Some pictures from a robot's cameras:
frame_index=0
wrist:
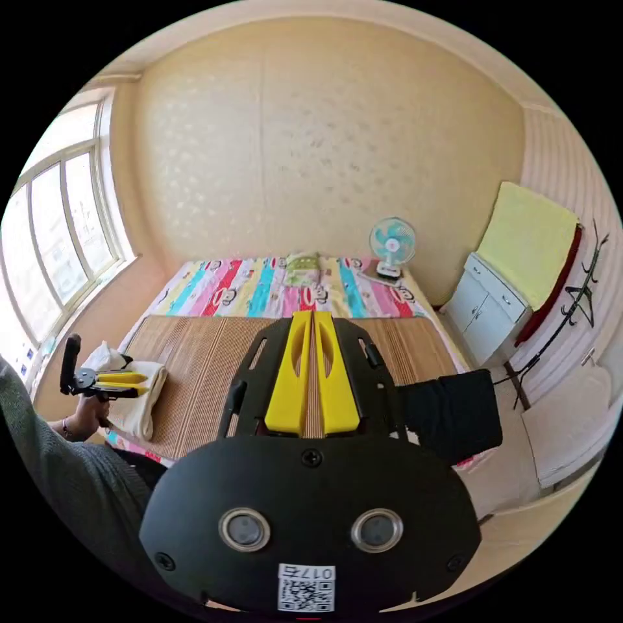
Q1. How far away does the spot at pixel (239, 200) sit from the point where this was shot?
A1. 4.1 feet, roughly.

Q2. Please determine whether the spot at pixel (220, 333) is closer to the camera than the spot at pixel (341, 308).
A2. yes

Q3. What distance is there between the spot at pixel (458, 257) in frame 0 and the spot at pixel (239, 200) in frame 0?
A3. My estimate is 7.3 feet.

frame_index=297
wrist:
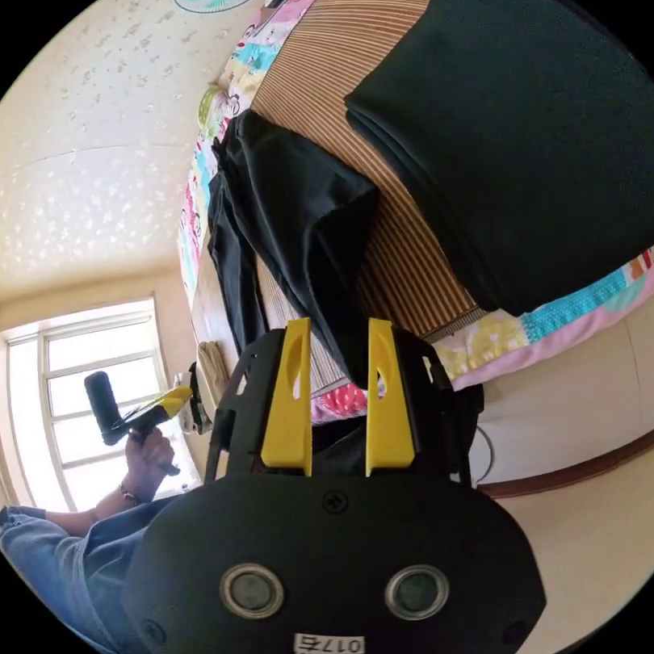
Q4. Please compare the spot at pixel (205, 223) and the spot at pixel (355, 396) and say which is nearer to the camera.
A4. The closer one is the spot at pixel (355, 396).

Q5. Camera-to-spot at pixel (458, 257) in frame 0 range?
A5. Somewhere near 5.0 feet.

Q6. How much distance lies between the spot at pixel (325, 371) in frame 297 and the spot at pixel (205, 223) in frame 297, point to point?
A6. I get 3.1 feet.

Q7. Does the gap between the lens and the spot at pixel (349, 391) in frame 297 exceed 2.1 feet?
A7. no

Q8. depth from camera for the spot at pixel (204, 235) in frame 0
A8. Roughly 4.7 feet.

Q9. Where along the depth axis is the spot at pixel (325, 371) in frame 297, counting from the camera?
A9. 1.2 feet.

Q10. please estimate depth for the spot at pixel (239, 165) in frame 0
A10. Estimated at 3.5 feet.

